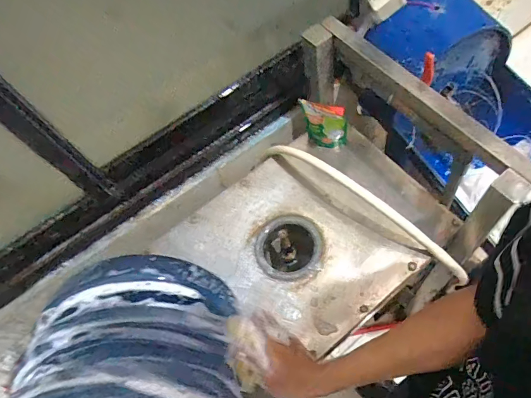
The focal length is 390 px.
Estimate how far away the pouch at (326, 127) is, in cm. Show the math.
Edges: (323, 104), (323, 147)
Real span: about 8.4 cm
Apparent span = 147 - 104 = 43 px
Distance from the camera = focal length * real span / apparent span = 390 * 8.4 / 43 = 76.2 cm
